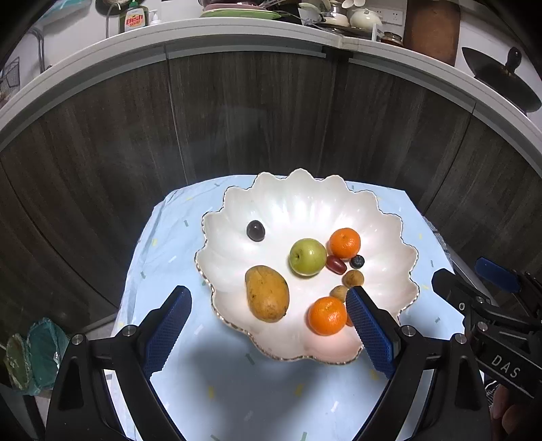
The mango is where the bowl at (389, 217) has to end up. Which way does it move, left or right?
left
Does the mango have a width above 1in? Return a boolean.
true
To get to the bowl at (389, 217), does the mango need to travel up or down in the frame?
up
